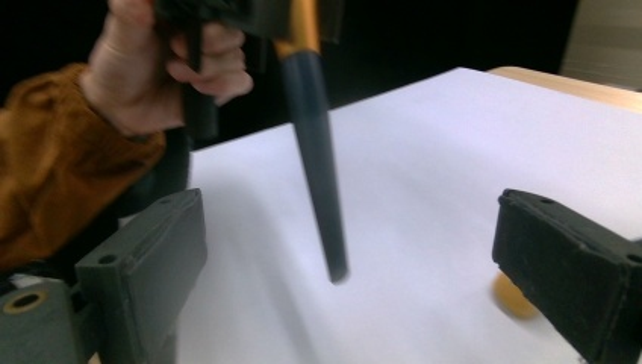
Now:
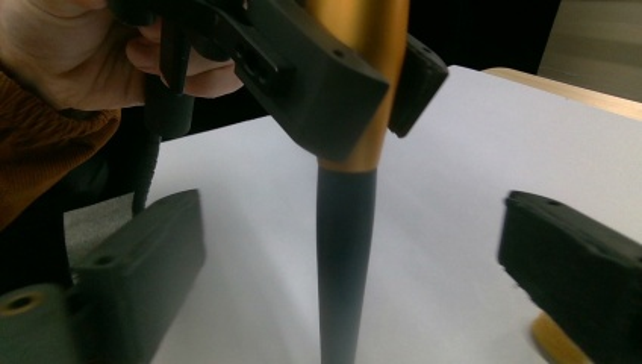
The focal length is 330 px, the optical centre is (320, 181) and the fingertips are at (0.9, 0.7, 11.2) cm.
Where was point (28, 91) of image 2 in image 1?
[105, 123]
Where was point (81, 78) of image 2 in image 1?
[138, 103]
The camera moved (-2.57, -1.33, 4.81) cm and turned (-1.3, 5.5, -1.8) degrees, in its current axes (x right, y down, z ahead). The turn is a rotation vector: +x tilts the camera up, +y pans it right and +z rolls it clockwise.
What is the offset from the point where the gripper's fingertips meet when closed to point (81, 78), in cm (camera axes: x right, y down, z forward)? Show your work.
Match in image 1: (138, 103)
Lens distortion: small
Without the rotation = (138, 103) rotated by (1.3, -5.5, 1.8) degrees = (96, 83)
Parallax in x = 96 − 81 = 15 px
Pixels from centre = 96 − 320 = -224 px
Depth = (focal length × move right − pixels from centre × move ahead) ÷ parallax = (330 × (-2.57) − (-224) × 4.81) ÷ 15 = (-848.1 − (-1077.44)) ÷ 15 = 229.34 ÷ 15 = 15.3 cm
Right of the camera ≈ -11.3 cm
Down from the camera ≈ -4.8 cm
From the fingertips = (right, down, depth) − fingertips = (-11.3, -4.8, 15.3) − (0.9, 0.7, 11.2) = (-12.2, -5.5, 4.1) cm
Between the fingers? no
